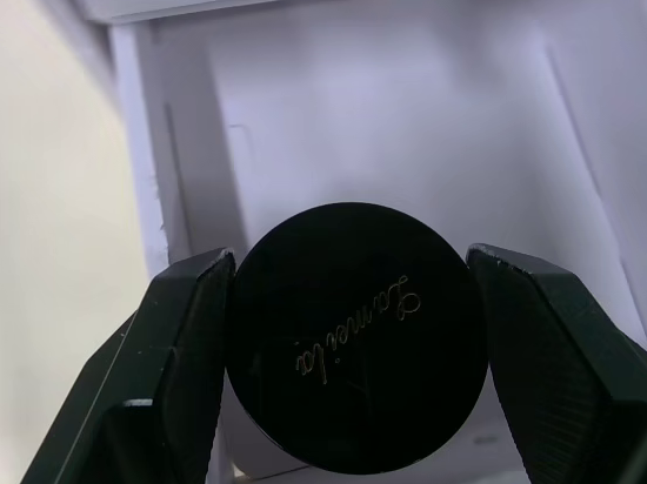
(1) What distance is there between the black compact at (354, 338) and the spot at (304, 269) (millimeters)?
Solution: About 16mm apart.
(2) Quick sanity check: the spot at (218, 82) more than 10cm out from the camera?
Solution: Yes.
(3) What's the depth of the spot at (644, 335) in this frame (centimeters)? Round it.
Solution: Looks like 14cm.
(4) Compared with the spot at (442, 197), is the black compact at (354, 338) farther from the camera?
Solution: No.
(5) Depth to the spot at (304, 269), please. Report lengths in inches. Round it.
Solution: It's about 3in away.
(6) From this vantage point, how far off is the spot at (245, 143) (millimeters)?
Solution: It's about 148mm away.
